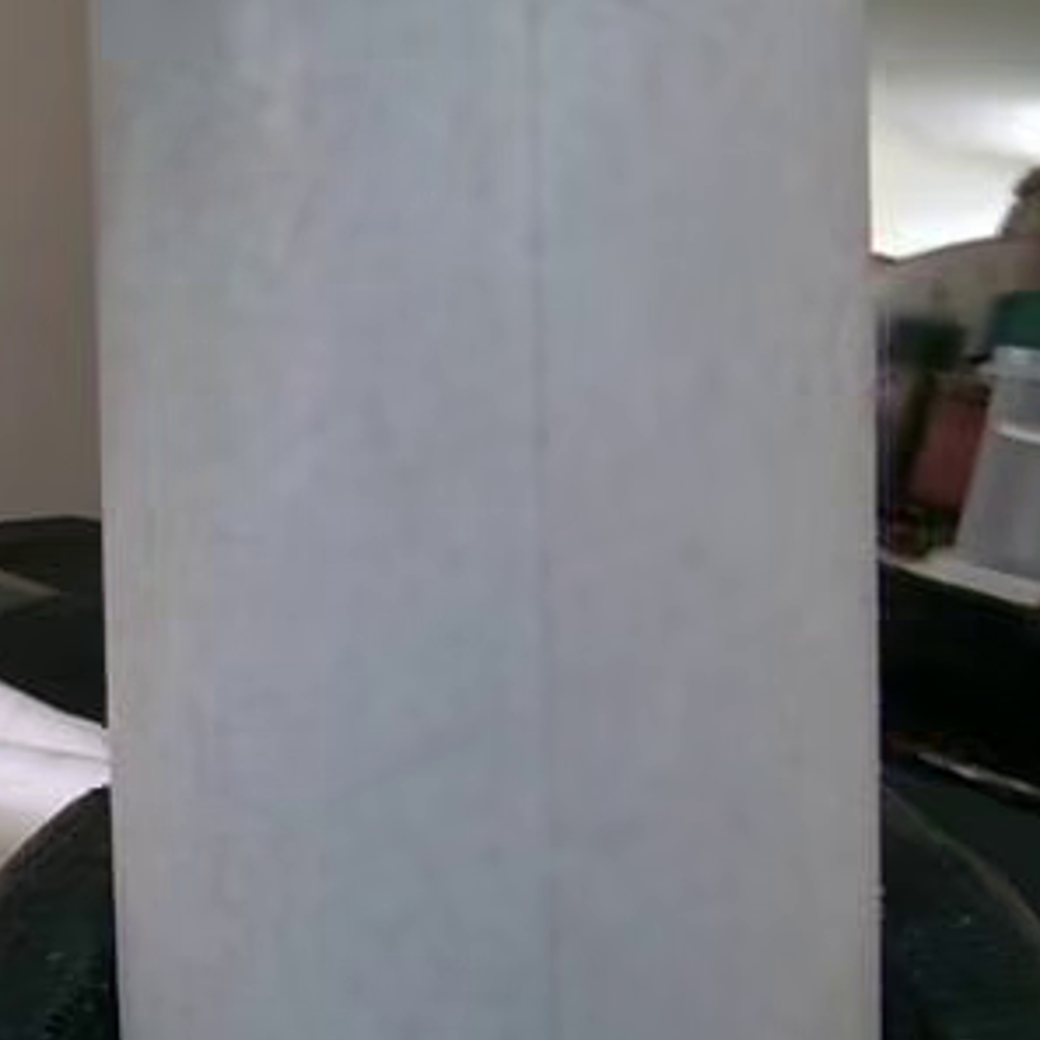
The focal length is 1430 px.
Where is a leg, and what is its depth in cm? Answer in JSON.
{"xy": [481, 681], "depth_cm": 5.9}
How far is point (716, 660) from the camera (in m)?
0.06
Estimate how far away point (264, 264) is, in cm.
6.2
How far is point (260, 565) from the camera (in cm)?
6.2
